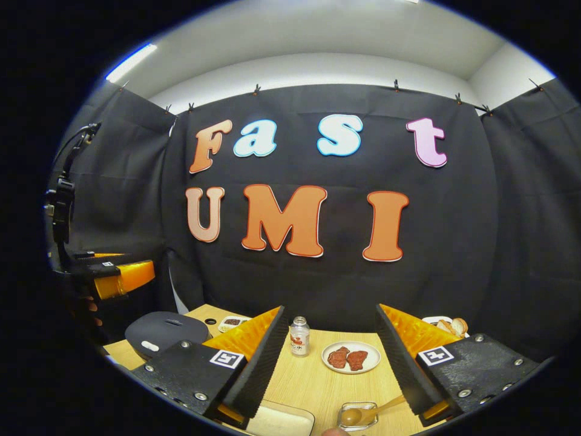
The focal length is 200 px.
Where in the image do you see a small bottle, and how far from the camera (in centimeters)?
(299,336), 46.4 centimeters

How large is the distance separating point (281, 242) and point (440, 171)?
697mm

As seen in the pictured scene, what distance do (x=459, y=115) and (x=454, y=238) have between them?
0.654 m

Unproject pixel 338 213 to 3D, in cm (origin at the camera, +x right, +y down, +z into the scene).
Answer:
(16.9, -1.9, 67.5)

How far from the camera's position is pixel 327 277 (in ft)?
2.246

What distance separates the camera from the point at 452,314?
496 mm

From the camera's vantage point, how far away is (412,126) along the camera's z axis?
58.5 centimetres

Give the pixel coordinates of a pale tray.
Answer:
(278, 419)

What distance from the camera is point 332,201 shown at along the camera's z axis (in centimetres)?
68.1

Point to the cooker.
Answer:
[166,330]

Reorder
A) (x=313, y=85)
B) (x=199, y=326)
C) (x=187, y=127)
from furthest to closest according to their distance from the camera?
(x=187, y=127) → (x=313, y=85) → (x=199, y=326)

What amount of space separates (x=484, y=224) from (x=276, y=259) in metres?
0.871

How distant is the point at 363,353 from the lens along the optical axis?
0.442m

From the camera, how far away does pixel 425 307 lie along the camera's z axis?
54.7cm

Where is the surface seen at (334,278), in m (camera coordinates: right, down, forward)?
(0.159, 0.258, 0.676)

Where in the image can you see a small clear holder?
(358,418)

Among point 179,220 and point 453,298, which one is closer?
point 453,298

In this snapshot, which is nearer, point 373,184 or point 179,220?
point 373,184

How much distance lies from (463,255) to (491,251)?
16.7 centimetres

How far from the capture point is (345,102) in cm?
67.2

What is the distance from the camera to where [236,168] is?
0.811 meters
